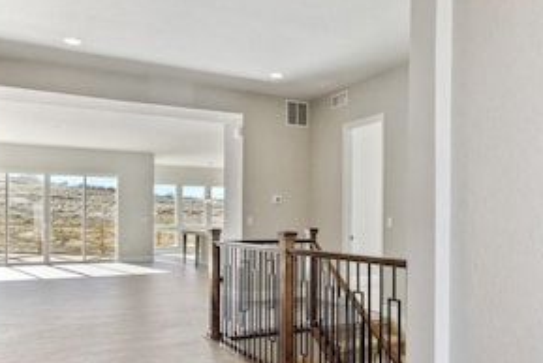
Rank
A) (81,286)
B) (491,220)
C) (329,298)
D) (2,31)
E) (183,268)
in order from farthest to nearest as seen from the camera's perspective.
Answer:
(183,268) > (81,286) > (2,31) > (329,298) > (491,220)

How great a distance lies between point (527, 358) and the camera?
1.64 meters

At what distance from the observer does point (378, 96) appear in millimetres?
6075

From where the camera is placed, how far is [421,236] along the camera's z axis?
200 cm

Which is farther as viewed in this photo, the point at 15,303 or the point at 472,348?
the point at 15,303

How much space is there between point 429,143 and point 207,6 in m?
2.75

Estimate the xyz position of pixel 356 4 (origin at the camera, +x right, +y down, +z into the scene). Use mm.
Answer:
(691, -1408, 4115)

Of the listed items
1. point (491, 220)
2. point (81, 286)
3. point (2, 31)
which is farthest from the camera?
point (81, 286)

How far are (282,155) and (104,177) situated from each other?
6.70m

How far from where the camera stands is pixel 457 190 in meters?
1.95

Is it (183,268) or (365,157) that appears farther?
(183,268)

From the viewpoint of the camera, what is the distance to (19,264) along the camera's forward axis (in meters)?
11.2

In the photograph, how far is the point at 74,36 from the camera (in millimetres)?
4808

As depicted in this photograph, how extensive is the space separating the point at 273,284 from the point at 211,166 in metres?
10.8

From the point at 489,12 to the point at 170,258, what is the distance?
1224 cm

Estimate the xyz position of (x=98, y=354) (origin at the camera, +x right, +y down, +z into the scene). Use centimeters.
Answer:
(-140, 141, 384)

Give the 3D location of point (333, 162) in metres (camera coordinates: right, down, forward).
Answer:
(0.86, -0.22, 6.76)

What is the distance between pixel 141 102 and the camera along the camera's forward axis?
19.8 ft

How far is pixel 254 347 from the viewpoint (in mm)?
4160

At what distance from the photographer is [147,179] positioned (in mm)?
12486

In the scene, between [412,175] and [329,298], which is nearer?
[412,175]

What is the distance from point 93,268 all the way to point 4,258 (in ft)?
8.10

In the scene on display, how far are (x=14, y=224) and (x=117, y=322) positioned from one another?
299 inches
